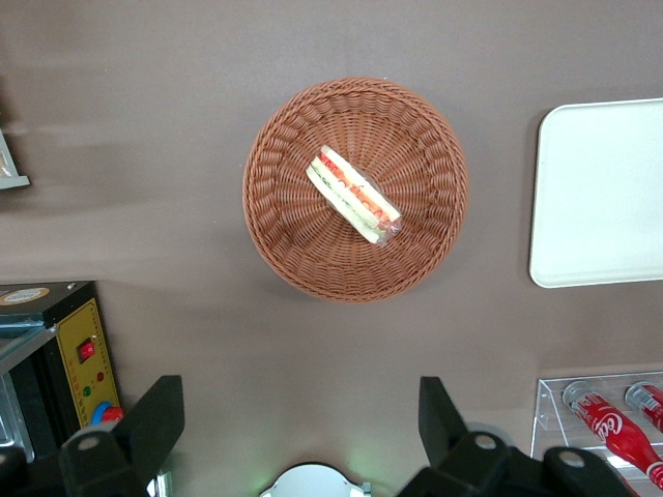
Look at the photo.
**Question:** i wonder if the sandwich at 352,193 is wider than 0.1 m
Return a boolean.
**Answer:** false

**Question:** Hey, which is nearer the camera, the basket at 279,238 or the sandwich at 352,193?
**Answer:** sandwich

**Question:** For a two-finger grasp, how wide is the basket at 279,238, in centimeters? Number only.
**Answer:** 29

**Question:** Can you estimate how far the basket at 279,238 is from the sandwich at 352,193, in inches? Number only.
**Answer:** 5

